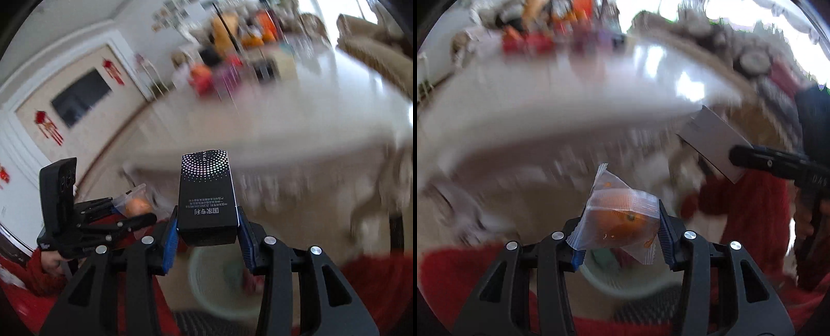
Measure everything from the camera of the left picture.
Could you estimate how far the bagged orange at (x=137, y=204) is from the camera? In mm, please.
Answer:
roughly 208 mm
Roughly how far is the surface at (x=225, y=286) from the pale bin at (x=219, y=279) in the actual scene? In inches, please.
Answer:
roughly 1.2 in
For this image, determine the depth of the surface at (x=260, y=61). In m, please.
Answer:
roughly 0.312 m
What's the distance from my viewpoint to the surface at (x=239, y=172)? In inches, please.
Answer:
roughly 7.6 in
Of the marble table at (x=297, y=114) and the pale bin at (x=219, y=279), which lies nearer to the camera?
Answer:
the marble table
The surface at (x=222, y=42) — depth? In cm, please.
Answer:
roughly 69.8 cm
